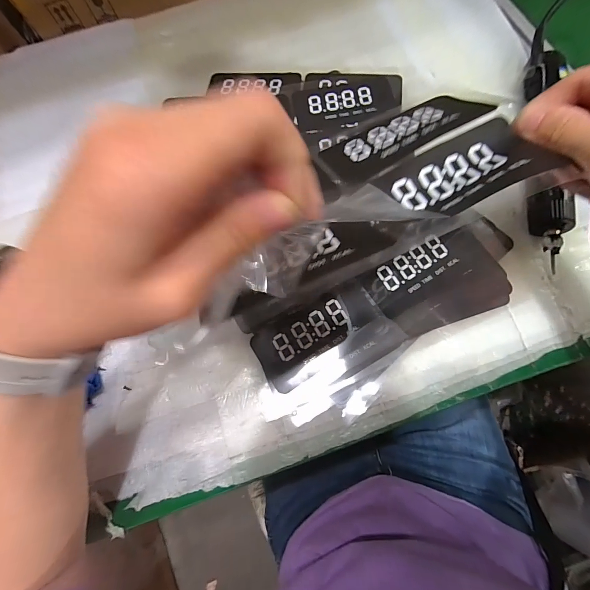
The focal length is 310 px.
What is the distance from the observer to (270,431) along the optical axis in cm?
26.4

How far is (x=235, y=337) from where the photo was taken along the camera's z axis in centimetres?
28.2

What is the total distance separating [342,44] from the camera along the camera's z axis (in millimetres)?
378

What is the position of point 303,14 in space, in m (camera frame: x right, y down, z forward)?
(0.011, -0.351, 0.392)

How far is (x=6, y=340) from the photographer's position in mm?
111

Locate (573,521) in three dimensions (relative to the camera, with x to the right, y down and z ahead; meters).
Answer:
(0.692, 0.562, 0.776)

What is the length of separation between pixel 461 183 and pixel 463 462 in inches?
15.41

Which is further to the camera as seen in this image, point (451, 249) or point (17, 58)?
point (17, 58)

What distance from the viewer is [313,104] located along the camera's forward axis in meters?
0.35

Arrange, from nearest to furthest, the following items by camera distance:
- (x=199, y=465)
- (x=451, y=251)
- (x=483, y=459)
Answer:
(x=199, y=465) → (x=451, y=251) → (x=483, y=459)

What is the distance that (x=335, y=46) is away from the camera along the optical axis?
1.240 feet

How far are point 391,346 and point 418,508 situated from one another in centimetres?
21.6

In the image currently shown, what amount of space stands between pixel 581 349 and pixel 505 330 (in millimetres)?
66

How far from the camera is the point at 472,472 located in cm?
41.1

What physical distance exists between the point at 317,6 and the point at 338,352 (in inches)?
17.02

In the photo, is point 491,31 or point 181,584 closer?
point 491,31

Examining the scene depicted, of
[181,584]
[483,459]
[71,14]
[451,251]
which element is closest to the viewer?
[451,251]

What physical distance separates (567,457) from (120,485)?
99.8 centimetres

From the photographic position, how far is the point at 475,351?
27.4 centimetres

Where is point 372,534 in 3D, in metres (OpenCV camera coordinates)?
(0.081, 0.251, 0.327)

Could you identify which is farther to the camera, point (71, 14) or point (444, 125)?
point (71, 14)

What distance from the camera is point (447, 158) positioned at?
0.20m

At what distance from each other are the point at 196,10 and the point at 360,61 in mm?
238
